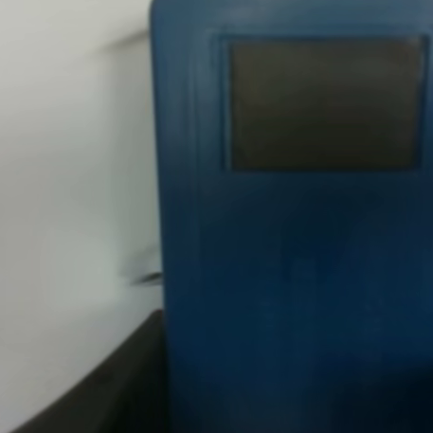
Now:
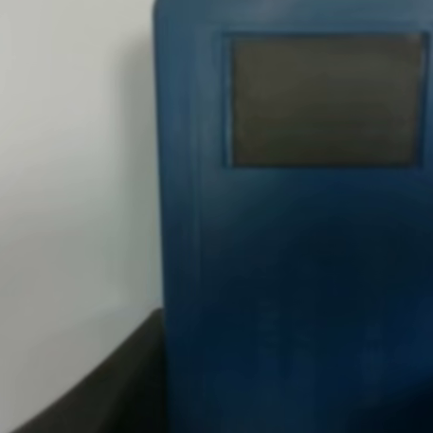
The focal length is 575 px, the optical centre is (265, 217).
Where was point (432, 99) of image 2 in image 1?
moved
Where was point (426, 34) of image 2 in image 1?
moved
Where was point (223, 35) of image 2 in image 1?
moved
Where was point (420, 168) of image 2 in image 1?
moved
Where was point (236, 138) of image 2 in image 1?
moved
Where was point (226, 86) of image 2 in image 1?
moved
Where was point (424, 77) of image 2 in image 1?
moved
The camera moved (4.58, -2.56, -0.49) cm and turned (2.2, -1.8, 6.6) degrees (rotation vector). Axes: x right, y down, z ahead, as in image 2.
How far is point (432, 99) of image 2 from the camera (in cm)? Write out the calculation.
Match in image 1: it moved, so can't triangulate
Estimated depth ~ 8.8 cm
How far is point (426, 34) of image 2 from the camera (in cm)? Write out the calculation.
Match in image 1: it moved, so can't triangulate
Estimated depth ~ 8.6 cm
